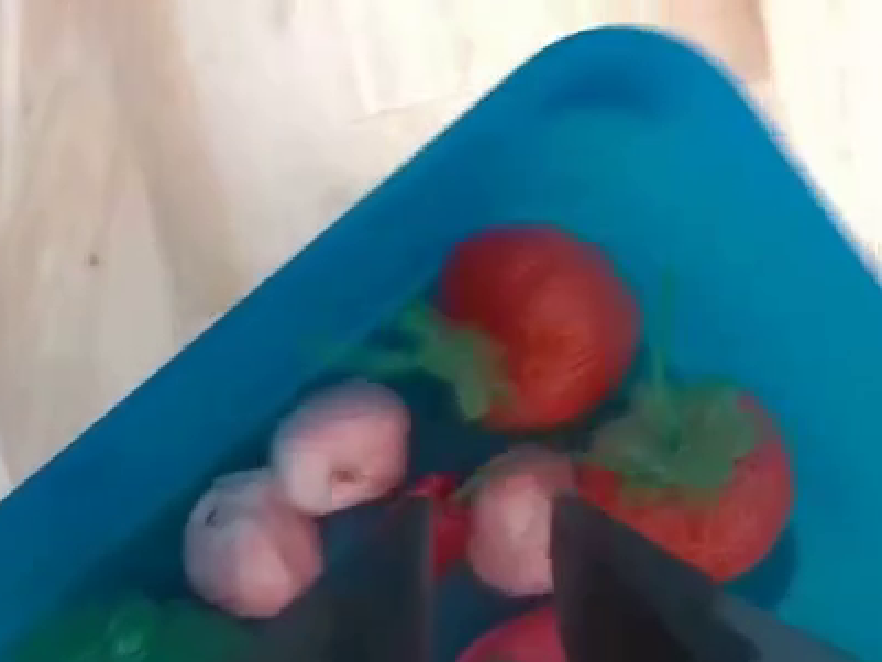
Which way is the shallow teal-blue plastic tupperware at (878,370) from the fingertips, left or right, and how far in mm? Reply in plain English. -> It's 91 millimetres to the right.
